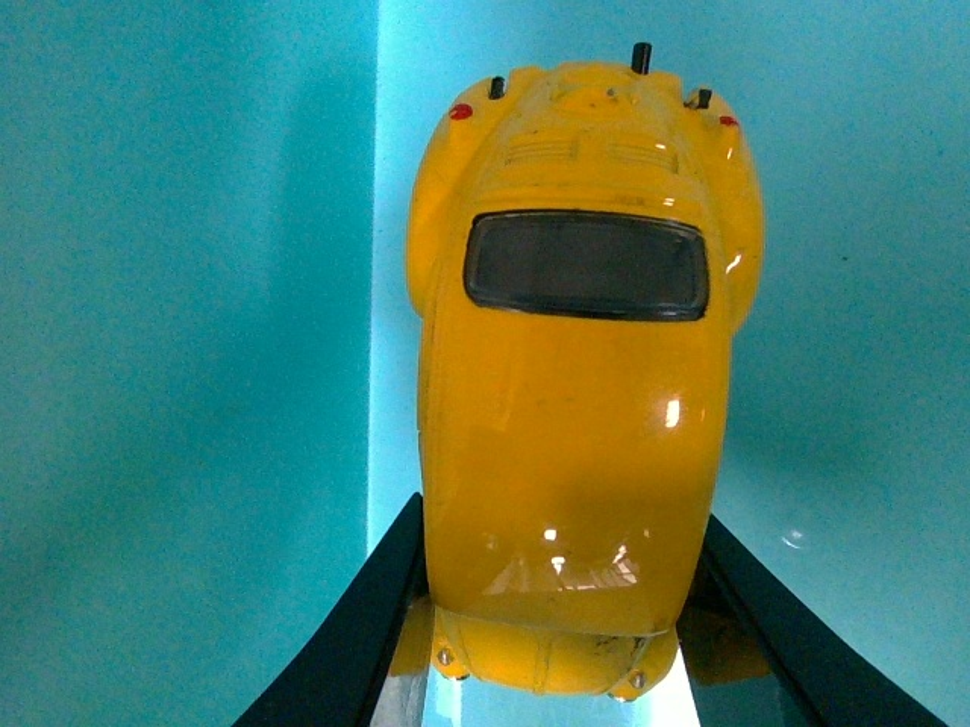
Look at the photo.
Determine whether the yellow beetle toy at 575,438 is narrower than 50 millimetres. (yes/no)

Yes

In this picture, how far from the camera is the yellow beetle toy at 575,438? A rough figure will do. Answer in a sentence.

The yellow beetle toy at 575,438 sits 0.07 metres from the camera.

